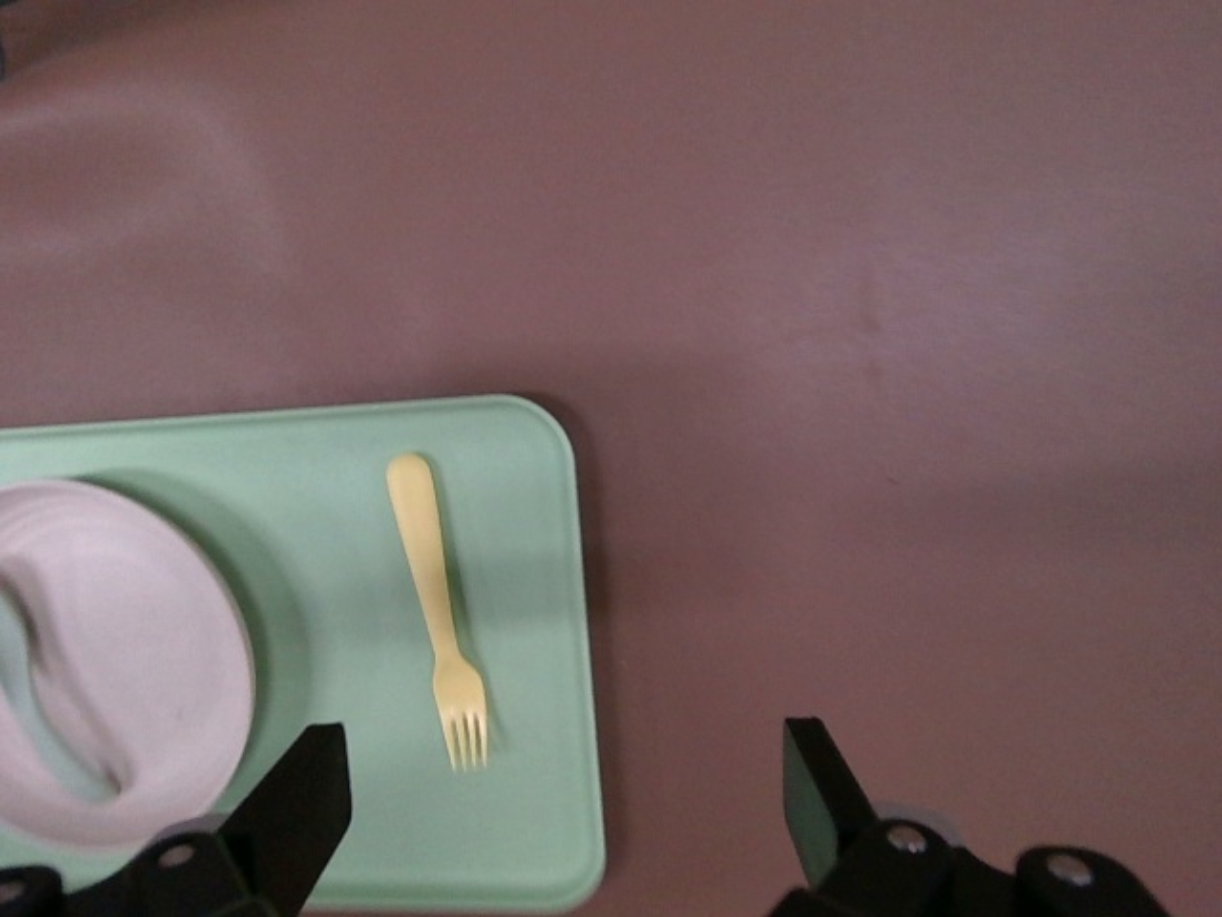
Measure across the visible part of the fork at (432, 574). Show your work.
True size ≈ 16.5 cm
Edge pixels: (405, 453), (476, 766)
Size in the image = √((476 - 405)² + (766 - 453)²) = 321 px
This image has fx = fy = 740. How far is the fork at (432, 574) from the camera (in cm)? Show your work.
Distance = focal length · true size / size in the image = 740 · 16.5 / 321 = 38.0 cm
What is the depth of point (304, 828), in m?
0.127
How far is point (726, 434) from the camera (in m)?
0.343
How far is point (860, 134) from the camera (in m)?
0.318
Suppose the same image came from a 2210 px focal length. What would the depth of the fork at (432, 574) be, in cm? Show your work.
Distance = focal length · true size / size in the image = 2210 · 16.5 / 321 = 113.6 cm
